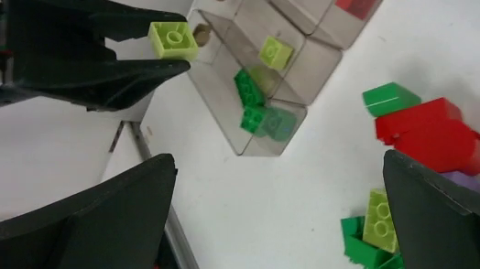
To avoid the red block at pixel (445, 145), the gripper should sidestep left.
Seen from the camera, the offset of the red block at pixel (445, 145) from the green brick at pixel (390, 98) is 3.2 centimetres right, 3.6 centimetres down and 3.3 centimetres back.
